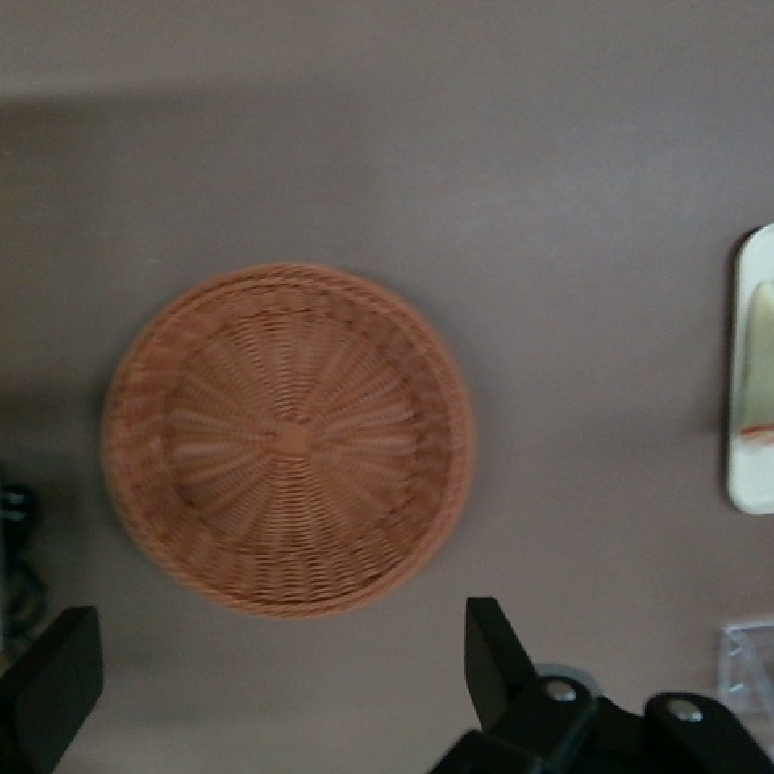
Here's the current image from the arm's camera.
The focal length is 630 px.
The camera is 53.6cm above the table.
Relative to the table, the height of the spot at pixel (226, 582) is 4.3cm.
